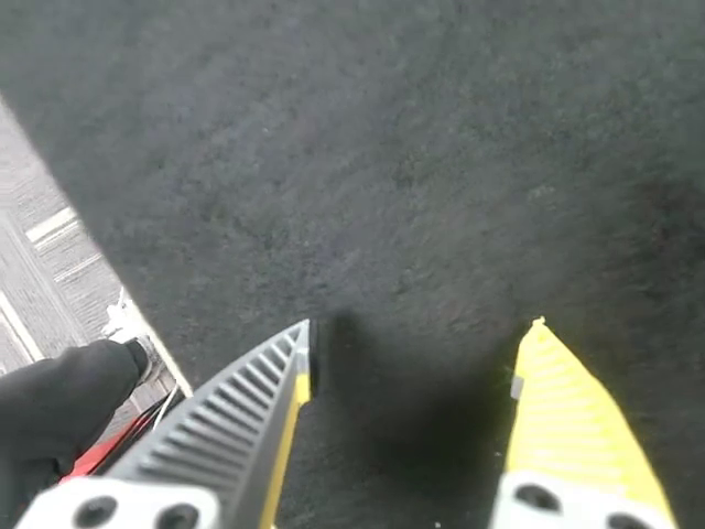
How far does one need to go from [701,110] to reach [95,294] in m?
1.15

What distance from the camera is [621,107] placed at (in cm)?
11.4

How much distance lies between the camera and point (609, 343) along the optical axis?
127 mm

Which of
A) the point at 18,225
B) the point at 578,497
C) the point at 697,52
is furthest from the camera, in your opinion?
the point at 18,225

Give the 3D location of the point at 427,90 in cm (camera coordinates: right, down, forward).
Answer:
(2.1, -4.0, 11.9)

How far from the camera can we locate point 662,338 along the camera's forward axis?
12.5 cm

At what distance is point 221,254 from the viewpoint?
0.14 m

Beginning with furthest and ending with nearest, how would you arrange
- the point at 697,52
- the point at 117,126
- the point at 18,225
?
the point at 18,225 → the point at 117,126 → the point at 697,52

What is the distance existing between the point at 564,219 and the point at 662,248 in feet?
0.08

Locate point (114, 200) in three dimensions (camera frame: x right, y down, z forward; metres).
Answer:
(-0.062, -0.016, 0.137)

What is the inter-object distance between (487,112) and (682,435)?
0.10 metres

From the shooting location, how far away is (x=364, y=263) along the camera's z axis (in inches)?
5.20

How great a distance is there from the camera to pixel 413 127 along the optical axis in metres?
0.12

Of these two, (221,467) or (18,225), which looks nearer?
(221,467)

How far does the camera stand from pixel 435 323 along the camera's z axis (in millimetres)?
133

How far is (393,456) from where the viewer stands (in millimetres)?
145

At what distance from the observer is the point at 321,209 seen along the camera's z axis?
130mm

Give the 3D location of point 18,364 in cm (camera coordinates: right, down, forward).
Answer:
(-73.6, 24.0, 114.4)

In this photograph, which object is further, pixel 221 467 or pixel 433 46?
pixel 433 46

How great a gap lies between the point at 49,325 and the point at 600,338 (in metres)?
1.22

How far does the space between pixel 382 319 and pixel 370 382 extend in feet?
0.06

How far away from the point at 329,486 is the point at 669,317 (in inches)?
4.07

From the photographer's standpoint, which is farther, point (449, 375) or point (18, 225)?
point (18, 225)
